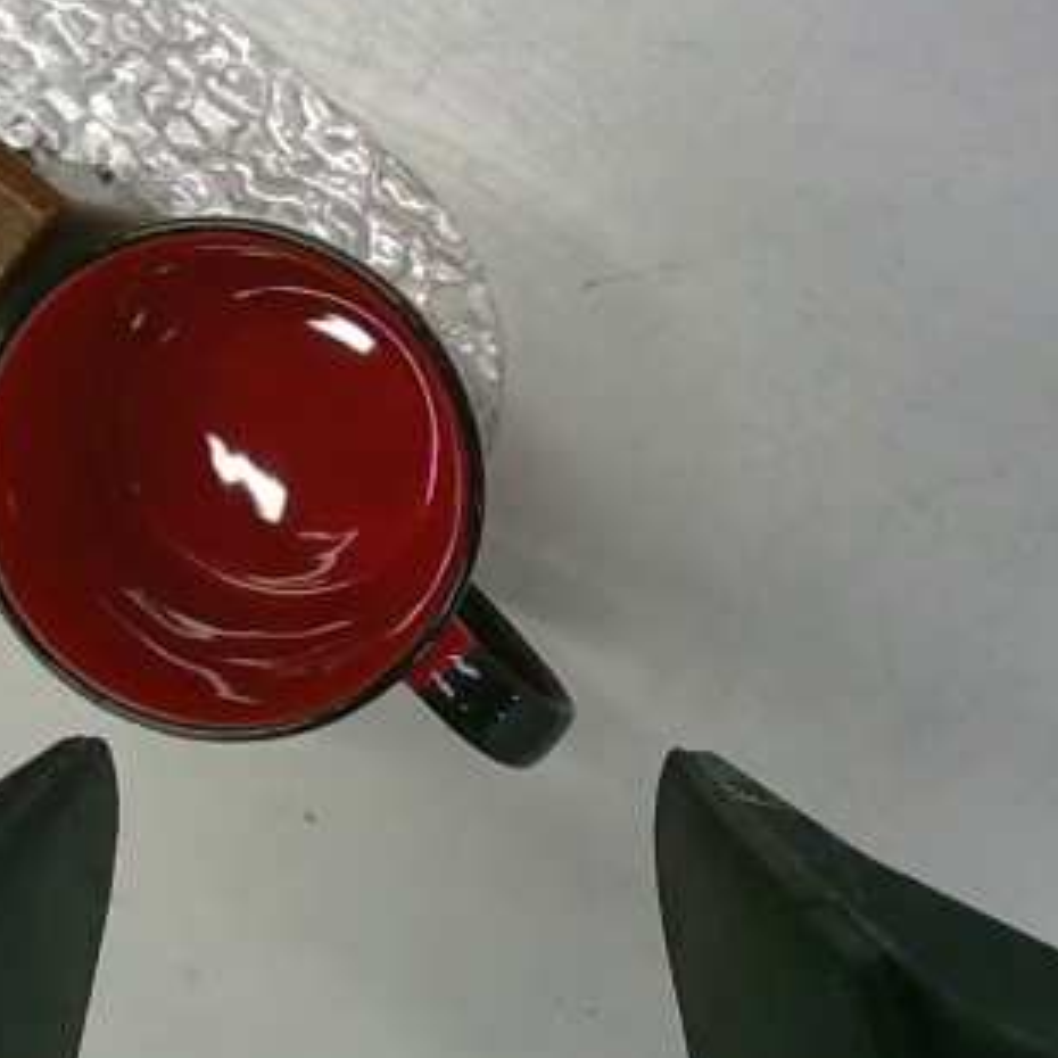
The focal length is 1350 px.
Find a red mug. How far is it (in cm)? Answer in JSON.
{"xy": [220, 452], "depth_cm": 30.1}
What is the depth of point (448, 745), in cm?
32.6
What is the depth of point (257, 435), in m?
0.300
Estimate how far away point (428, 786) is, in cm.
32.9
